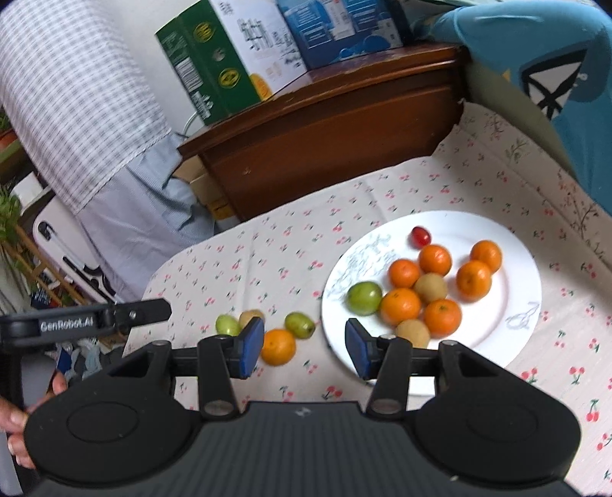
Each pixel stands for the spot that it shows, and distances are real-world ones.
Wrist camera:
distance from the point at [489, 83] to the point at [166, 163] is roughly 70.0 centimeters
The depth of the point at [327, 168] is 45.2 centimeters.
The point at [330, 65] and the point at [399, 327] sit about 53.0 centimeters from each other.
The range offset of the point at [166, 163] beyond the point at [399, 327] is 43.8 centimeters.
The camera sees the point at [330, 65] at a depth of 49.0 centimeters.
